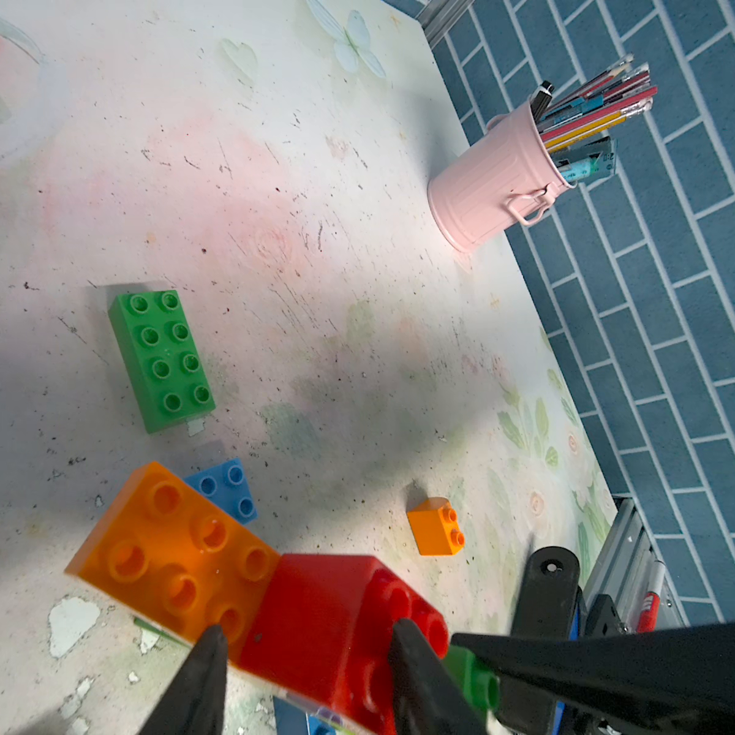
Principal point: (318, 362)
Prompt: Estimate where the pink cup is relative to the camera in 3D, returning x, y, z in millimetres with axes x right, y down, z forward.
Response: [193, -196, 406]

